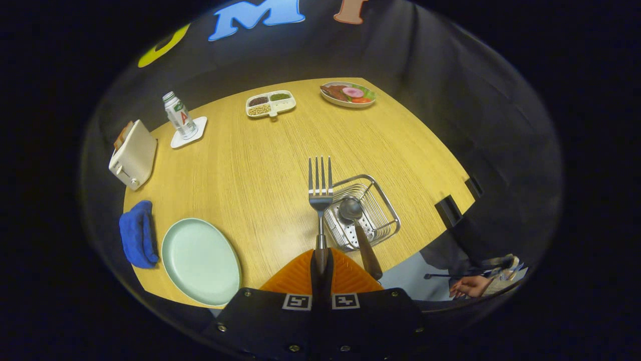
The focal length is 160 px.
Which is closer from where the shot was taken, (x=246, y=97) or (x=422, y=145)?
(x=422, y=145)

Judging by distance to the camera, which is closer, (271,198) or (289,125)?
(271,198)

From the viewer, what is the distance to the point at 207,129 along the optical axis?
1.317 feet

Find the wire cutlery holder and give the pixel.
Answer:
(383,213)

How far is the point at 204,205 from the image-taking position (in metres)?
0.275

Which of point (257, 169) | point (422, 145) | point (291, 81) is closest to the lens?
point (257, 169)

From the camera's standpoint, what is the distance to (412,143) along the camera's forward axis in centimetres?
40.7

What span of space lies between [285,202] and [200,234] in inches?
7.42

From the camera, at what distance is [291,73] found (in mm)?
541

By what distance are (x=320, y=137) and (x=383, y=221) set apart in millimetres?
272

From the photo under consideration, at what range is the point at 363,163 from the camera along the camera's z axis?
355 mm

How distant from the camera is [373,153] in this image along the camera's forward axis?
0.374m

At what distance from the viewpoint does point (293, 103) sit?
0.462 meters

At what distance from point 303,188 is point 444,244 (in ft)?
3.187

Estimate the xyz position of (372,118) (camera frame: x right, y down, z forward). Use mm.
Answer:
(154, -249, 459)

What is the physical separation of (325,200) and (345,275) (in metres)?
0.079

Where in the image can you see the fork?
(320, 193)

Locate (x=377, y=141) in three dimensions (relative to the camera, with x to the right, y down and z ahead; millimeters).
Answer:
(140, -138, 399)

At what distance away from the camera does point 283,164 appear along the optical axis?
34.5 centimetres
